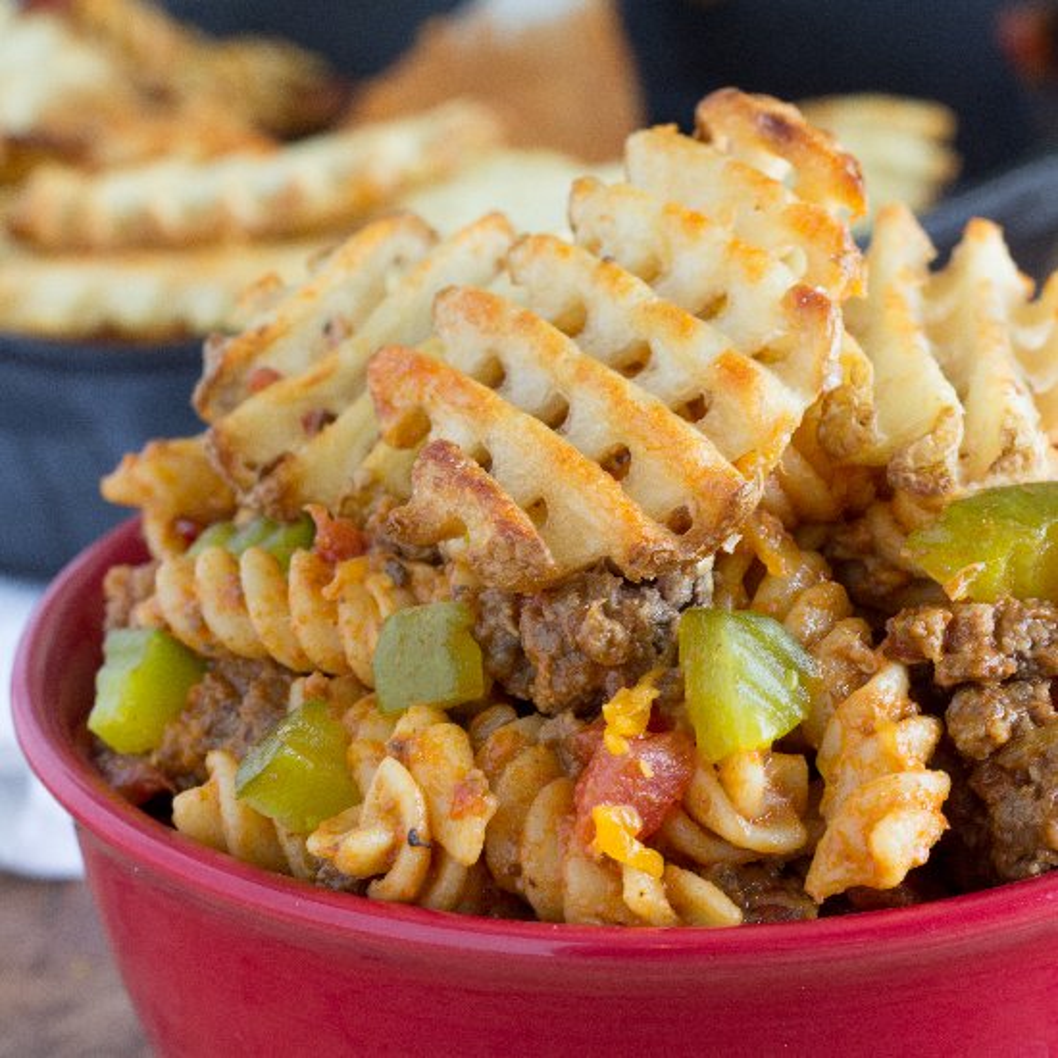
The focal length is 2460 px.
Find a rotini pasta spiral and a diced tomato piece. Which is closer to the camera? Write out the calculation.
Rotini pasta spiral: at (285, 604), depth ≈ 26.7 cm
Diced tomato piece: at (637, 780), depth ≈ 23.6 cm
Comparison: 23.6 < 26.7
Answer: diced tomato piece
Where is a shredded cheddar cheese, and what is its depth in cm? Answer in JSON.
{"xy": [628, 714], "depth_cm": 23.8}
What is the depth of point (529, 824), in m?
0.238
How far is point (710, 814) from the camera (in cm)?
23.7
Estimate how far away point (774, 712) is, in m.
0.237
